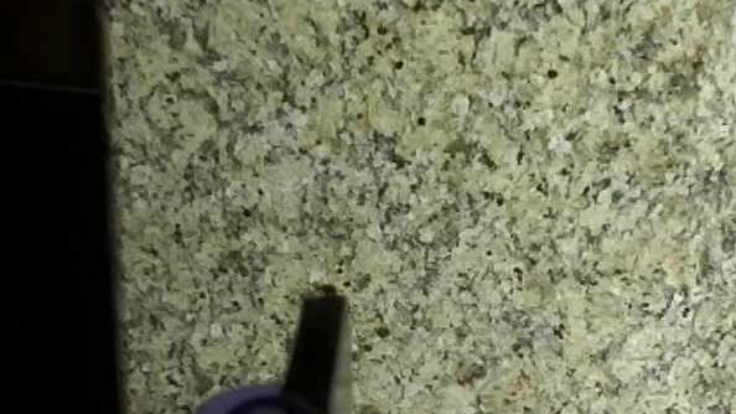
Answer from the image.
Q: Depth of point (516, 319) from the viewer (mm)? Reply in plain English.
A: Point (516, 319) appears at a camera distance of 539 mm.
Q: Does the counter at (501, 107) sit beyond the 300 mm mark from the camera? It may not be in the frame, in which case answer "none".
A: yep
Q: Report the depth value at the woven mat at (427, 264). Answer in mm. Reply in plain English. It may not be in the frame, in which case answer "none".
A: none
